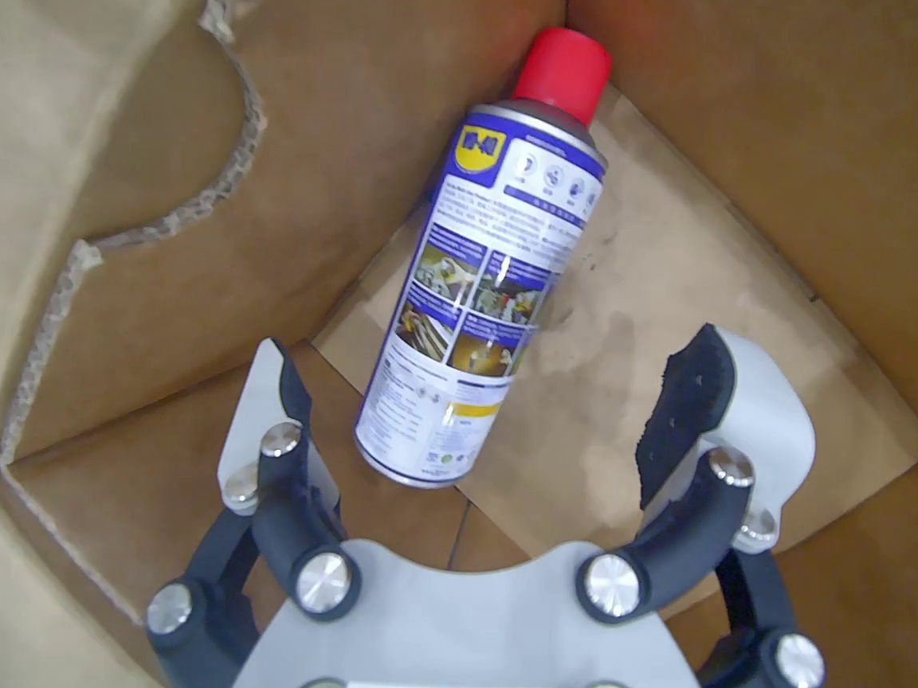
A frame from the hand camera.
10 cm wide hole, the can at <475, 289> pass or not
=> Yes.
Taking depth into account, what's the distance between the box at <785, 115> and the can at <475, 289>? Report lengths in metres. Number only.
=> 0.111
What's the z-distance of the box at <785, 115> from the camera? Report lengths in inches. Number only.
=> 3.9
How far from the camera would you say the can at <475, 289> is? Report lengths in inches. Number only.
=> 5.7
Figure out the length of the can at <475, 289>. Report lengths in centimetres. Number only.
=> 19.8
